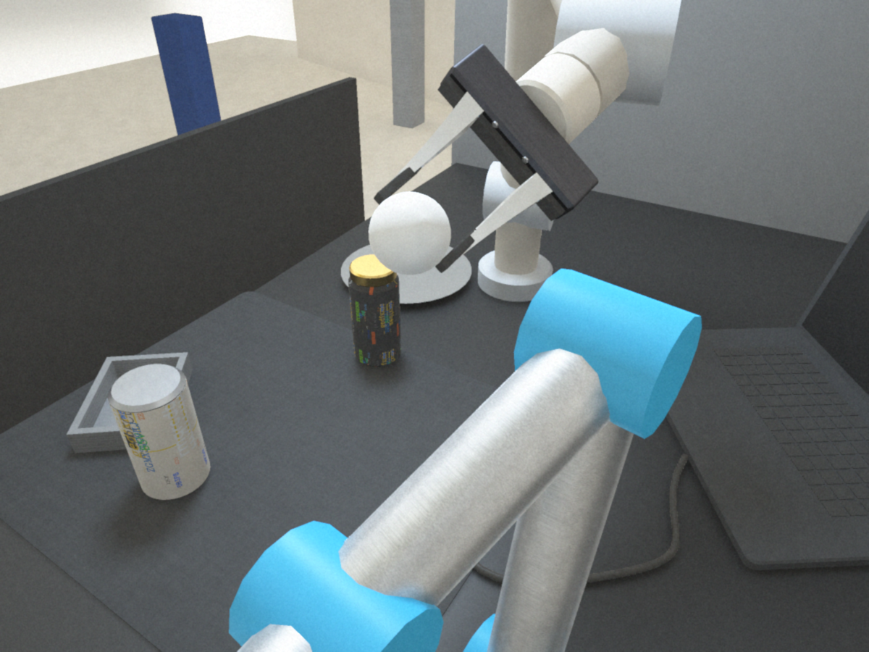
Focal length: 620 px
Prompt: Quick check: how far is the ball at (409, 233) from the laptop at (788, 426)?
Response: ~518 mm

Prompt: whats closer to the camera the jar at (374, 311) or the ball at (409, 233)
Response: The ball

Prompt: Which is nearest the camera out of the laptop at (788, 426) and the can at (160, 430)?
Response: The can

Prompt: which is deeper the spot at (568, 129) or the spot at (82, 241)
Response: The spot at (82, 241)

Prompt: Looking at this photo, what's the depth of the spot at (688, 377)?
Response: ~752 mm

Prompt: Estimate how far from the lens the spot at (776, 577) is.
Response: ~543 mm

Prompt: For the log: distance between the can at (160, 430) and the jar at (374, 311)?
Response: ~268 mm

